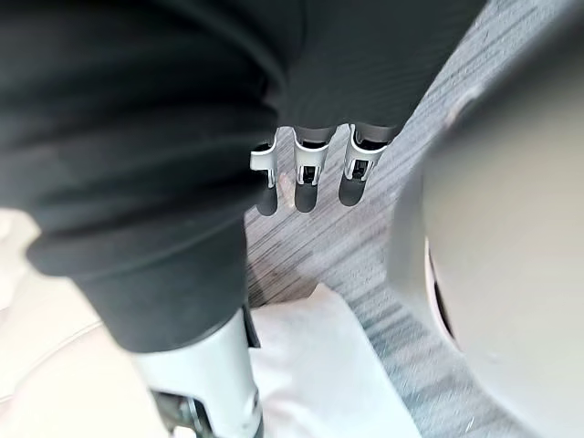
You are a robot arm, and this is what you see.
> how far between the surface at 339,357 and the surface at 542,244
Report lengths in millimetres.
438 millimetres
> Would you say the surface at 516,142 lies more than 44 millimetres from where the camera is? Reply YES or NO.
YES
> Give me the direct distance from the surface at 242,235 to the surface at 25,418. Report lengths in millimetres.
509 millimetres
> Say how far the surface at 520,34 is from the surface at 516,142. Report lengths in millimetres.
680 millimetres
> camera to the surface at 242,235 distance pls
Report lengths in millimetres.
66 millimetres
> Of the surface at 25,418 and the surface at 520,34, which has the smaller depth?
the surface at 25,418
> So how far away from us is the surface at 542,244 in this picture in millimetres?
70 millimetres
> In this picture, how far from the camera is the surface at 339,357 in millimetres?
456 millimetres
